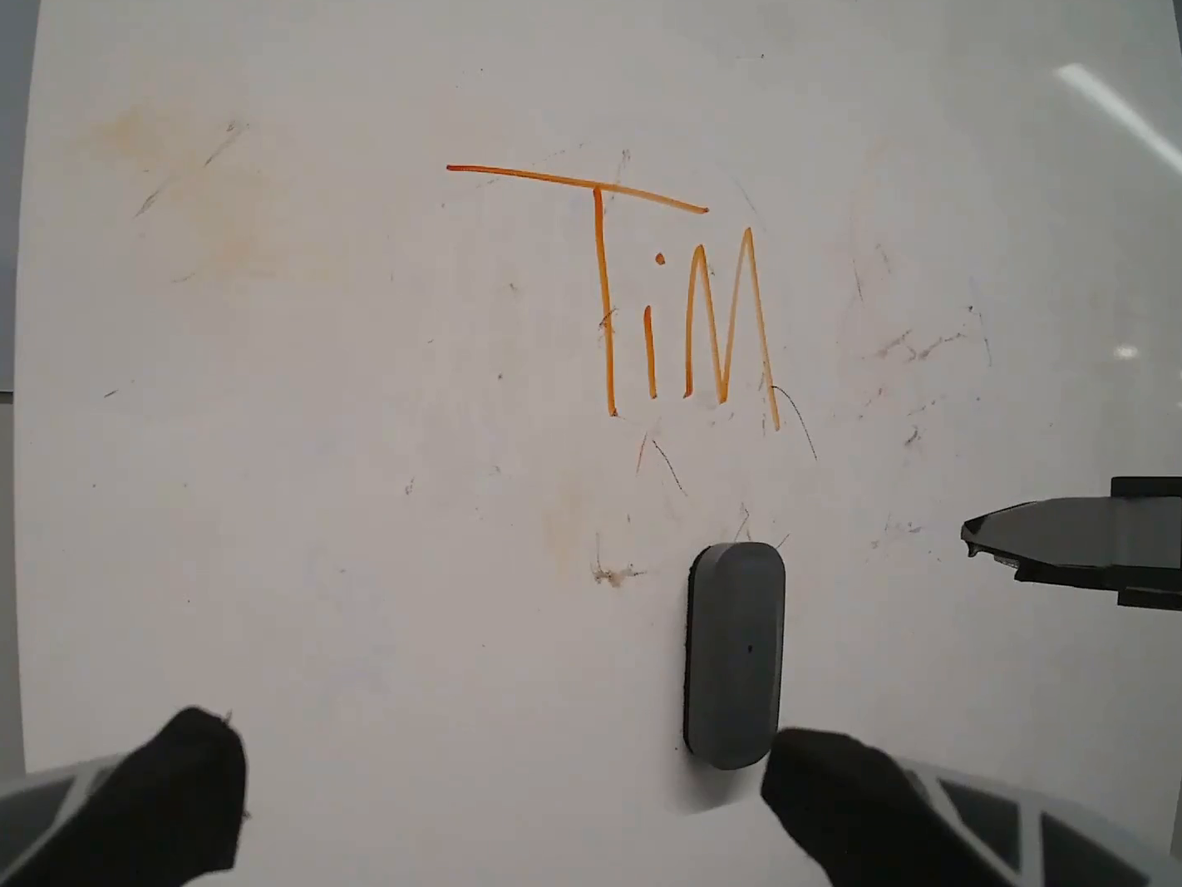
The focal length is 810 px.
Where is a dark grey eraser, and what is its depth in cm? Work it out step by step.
Location: (733, 600)
Edges: (729, 768), (738, 542)
Span in the image = √((738 − 729)² + (768 − 542)²) = 226 px
Real span ≈ 12.4 cm
Depth = focal length × real span / span in the image = 810 × 12.4 / 226 = 44.4 cm
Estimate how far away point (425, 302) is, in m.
0.355
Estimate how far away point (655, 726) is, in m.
0.439
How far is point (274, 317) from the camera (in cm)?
32.1
